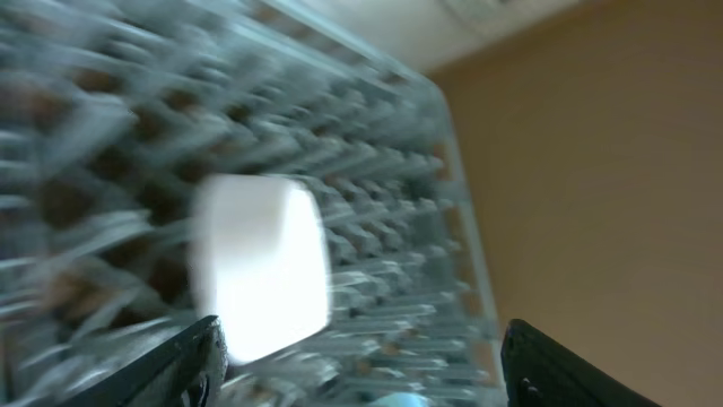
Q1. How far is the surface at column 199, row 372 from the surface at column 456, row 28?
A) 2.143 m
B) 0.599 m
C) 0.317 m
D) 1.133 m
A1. B

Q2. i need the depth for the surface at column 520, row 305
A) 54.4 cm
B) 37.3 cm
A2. A

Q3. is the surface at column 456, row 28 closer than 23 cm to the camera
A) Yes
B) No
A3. B

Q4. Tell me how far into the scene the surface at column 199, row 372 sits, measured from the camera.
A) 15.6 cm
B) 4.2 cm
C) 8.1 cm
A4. C

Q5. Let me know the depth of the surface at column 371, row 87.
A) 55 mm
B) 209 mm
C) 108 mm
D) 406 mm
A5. D

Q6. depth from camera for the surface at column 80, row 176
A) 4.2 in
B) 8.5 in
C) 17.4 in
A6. B

